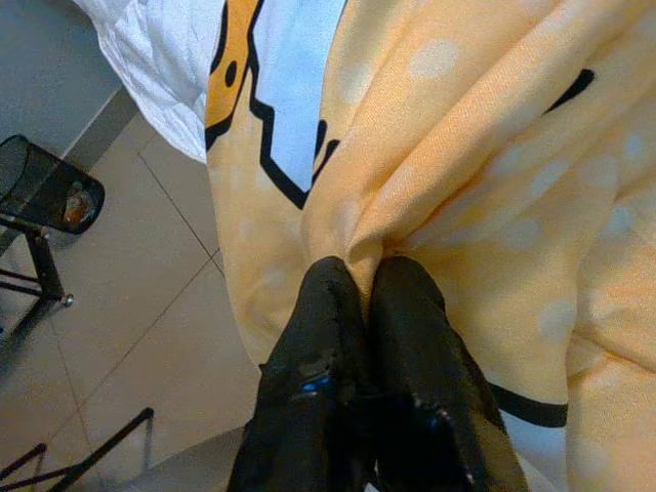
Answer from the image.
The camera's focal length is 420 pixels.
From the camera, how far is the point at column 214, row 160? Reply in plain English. The camera is separated from the point at column 214, row 160 by 20.6 cm.
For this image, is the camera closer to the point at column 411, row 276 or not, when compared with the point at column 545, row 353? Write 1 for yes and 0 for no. 1
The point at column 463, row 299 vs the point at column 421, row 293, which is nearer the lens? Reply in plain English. Checking the point at column 463, row 299 against the point at column 421, row 293, the one with less depth is the point at column 421, row 293.
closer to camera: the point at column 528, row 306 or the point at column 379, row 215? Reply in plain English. Between the point at column 379, row 215 and the point at column 528, row 306, the nearer to the camera turns out to be the point at column 379, row 215.
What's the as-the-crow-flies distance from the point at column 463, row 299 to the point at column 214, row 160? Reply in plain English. Straight-line distance, the point at column 463, row 299 to the point at column 214, row 160: 14.6 cm.
